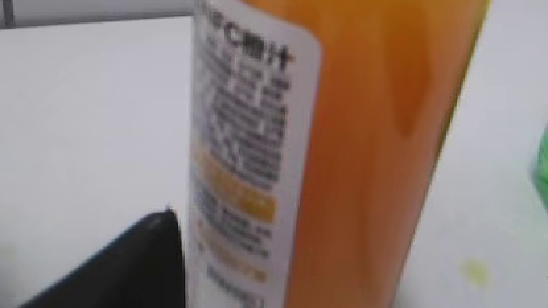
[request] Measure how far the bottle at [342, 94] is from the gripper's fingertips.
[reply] roughly 1.5 in
